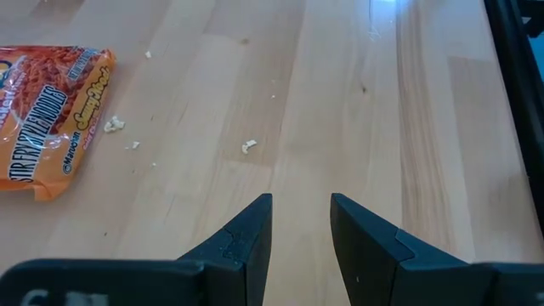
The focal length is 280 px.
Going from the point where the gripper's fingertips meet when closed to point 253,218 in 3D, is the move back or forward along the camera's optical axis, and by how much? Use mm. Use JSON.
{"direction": "back", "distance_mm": 28}

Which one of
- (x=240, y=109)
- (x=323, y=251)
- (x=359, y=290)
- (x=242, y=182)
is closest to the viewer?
(x=359, y=290)

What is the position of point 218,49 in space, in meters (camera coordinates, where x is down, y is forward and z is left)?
(-0.100, 0.258, 0.053)

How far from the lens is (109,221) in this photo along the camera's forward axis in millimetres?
189

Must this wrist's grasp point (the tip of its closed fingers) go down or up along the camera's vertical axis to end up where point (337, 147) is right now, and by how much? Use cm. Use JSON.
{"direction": "up", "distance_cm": 2.6}

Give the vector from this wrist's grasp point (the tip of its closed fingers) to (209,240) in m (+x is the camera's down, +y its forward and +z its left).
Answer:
(0.002, -0.042, 0.026)

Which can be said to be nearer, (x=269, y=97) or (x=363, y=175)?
(x=363, y=175)

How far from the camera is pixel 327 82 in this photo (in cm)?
24.1

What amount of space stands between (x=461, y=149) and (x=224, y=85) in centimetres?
19.9

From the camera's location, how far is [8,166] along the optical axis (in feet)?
0.552

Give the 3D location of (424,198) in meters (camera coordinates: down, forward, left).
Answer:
(0.030, 0.196, -0.107)

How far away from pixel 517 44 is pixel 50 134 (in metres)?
0.393

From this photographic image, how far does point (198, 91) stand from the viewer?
0.779 ft

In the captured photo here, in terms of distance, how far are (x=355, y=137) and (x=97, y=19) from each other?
11.09 inches

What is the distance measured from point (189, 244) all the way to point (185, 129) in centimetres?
9.0

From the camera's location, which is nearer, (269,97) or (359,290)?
(359,290)

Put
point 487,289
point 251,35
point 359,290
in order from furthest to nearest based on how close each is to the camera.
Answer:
1. point 251,35
2. point 359,290
3. point 487,289

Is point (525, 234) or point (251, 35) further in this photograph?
point (251, 35)

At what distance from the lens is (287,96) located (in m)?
0.235

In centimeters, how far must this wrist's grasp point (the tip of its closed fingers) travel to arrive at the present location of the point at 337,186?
9.7

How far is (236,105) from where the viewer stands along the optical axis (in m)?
0.231

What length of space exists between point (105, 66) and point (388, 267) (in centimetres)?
25.1

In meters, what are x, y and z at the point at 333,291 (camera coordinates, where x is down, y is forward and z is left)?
(0.084, 0.170, -0.037)

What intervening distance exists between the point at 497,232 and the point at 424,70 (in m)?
0.144

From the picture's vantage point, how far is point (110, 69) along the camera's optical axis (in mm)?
230

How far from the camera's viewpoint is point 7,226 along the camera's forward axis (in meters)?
0.188

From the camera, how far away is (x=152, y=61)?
9.96 inches
